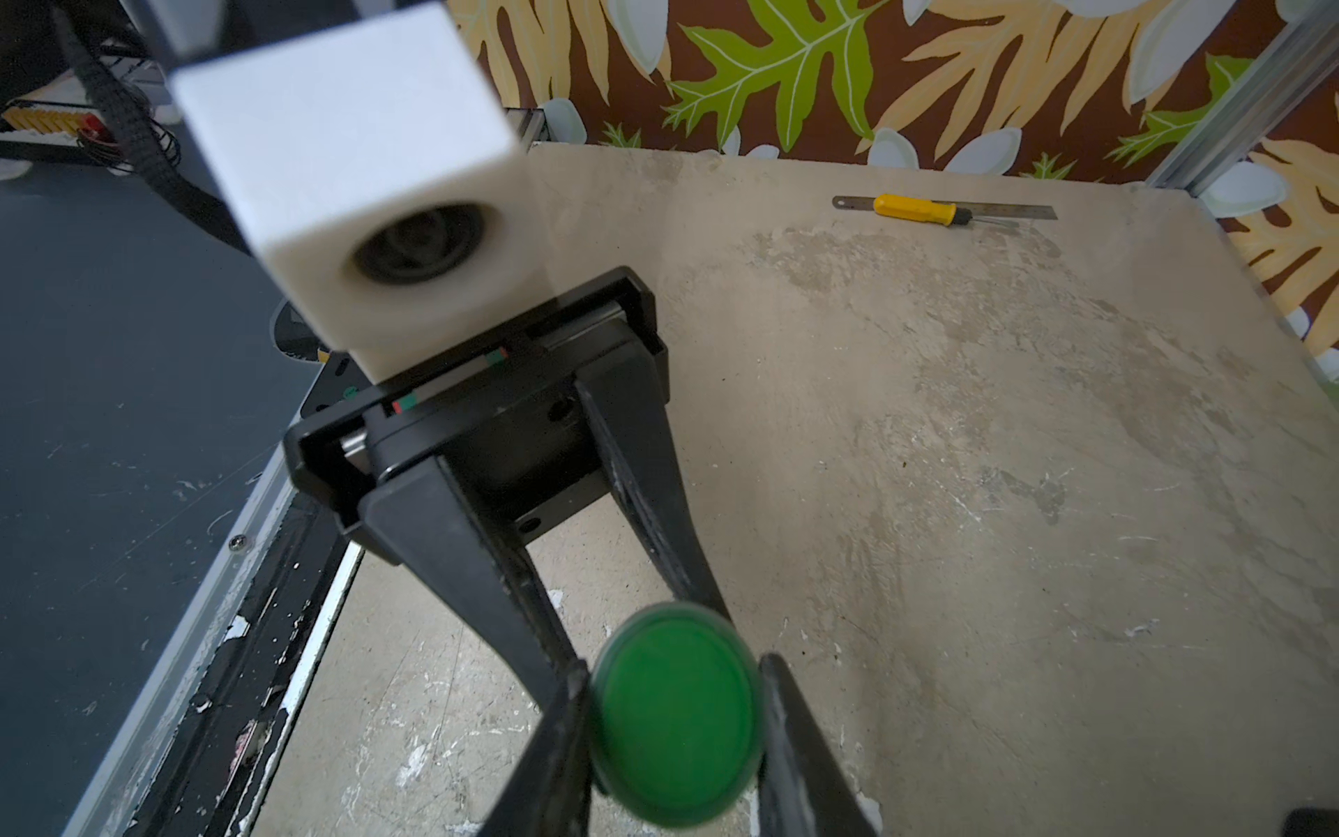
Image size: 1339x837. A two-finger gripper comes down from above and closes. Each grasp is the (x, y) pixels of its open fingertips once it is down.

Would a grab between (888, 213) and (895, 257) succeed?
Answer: No

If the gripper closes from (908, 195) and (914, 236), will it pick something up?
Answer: Yes

